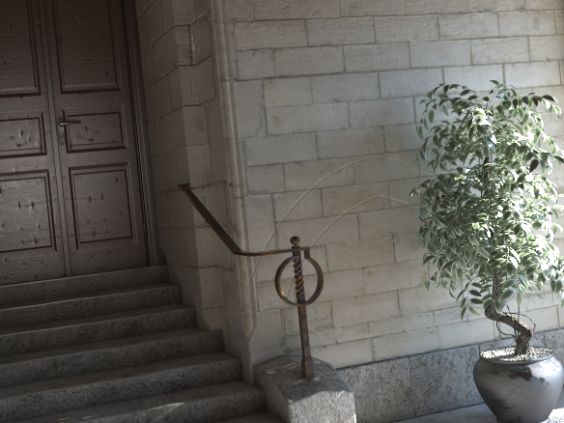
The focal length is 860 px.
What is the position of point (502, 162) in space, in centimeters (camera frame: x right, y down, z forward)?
(99, -22, 389)

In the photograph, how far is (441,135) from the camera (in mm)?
3973

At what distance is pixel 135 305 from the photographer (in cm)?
465

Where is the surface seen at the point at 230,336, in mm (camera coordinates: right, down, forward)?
(-255, 614, 4210)

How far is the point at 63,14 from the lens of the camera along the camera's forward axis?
15.8 feet

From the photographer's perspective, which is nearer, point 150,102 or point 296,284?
point 296,284

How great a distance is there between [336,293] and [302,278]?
1.49 ft

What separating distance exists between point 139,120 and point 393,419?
7.20 ft

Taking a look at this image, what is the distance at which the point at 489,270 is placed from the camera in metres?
3.70

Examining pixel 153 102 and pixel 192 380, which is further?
pixel 153 102

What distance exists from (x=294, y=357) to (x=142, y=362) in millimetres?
762

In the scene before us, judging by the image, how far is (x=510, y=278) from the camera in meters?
4.04

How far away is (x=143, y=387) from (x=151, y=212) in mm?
1341

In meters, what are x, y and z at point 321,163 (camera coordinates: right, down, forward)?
(0.19, -0.23, 4.11)

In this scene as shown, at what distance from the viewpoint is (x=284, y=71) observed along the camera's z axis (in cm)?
404

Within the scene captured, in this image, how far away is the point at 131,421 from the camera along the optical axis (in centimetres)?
364

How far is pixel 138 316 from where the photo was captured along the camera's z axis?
4405 millimetres

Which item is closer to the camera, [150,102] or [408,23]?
[408,23]

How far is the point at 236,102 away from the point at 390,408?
166 cm

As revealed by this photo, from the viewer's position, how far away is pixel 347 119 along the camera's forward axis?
13.7 feet

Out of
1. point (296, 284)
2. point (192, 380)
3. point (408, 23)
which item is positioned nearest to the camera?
point (296, 284)

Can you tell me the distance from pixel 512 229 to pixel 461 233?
0.85 feet

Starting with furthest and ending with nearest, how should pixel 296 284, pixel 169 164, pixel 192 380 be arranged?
pixel 169 164 → pixel 192 380 → pixel 296 284
